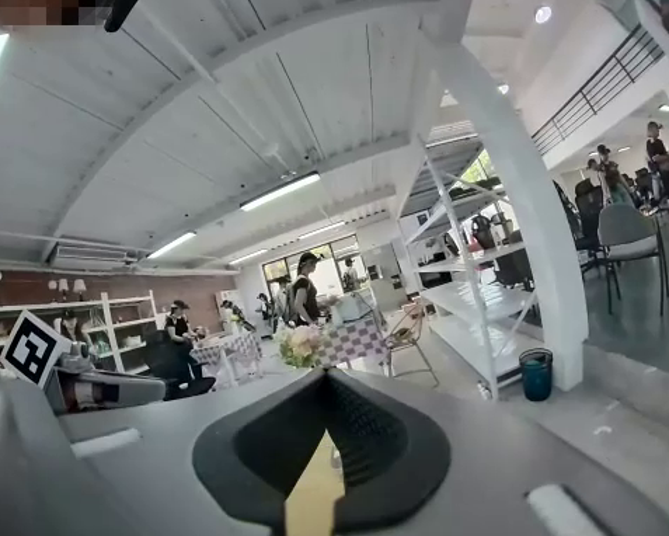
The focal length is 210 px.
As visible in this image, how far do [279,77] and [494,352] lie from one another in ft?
9.66

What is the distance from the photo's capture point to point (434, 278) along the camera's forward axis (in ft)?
18.25

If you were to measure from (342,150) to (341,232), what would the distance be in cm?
192.5

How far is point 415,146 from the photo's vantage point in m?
2.66

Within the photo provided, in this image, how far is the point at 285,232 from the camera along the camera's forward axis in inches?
166.34

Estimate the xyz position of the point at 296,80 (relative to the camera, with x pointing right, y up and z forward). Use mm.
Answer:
(-318, 1627, 1458)

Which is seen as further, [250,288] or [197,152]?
[250,288]

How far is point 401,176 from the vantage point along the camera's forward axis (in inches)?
150.73

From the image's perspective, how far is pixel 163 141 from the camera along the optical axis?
4.945 ft

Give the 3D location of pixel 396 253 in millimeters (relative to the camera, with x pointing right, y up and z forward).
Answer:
(1307, 308, 4387)

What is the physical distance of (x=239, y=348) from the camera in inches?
111.85

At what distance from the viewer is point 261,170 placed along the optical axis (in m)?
2.63

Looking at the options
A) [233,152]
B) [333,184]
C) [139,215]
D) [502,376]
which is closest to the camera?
[502,376]

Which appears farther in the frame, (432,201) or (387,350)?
(432,201)

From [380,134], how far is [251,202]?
2003 millimetres

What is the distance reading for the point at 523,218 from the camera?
1.08m

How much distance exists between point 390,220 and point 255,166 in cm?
294.8

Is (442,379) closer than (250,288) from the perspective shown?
Yes

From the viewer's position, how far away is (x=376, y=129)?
245.7 cm

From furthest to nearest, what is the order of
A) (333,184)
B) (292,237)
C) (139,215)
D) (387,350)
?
1. (292,237)
2. (333,184)
3. (139,215)
4. (387,350)

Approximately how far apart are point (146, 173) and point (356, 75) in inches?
96.51

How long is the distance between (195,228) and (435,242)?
16.137 ft

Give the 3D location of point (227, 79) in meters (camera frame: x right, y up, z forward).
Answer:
(-0.833, 1.494, 1.220)
